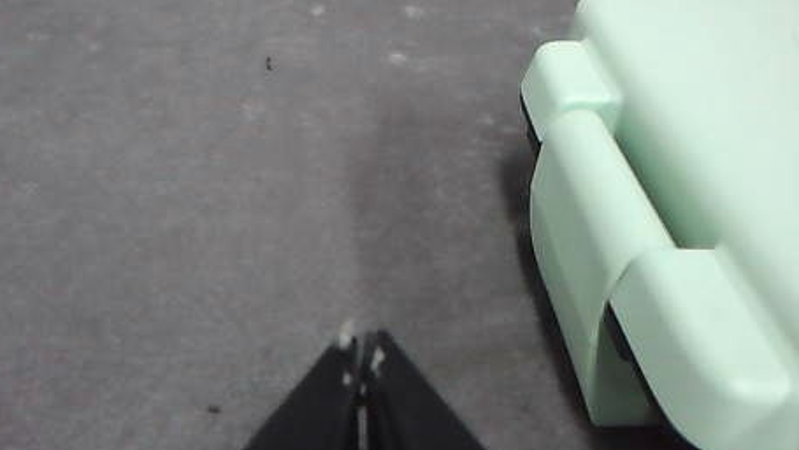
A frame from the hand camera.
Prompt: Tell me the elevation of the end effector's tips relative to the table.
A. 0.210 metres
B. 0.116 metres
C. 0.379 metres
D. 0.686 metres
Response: B

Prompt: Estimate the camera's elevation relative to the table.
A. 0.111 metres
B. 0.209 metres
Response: B

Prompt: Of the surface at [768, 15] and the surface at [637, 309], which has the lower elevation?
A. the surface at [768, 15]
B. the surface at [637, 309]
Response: B

